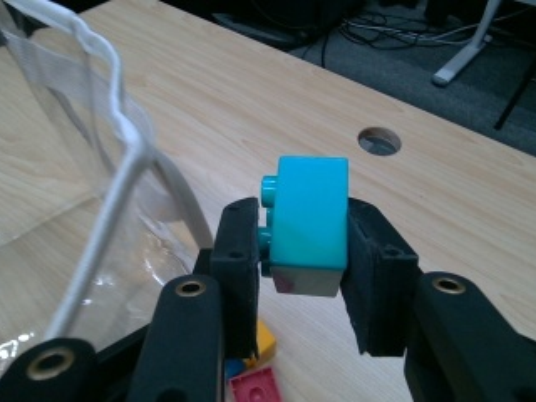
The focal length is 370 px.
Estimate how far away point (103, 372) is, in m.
0.060
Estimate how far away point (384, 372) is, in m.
0.265
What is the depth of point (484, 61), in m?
1.699
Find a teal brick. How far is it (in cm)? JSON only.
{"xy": [309, 225], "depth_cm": 9.6}
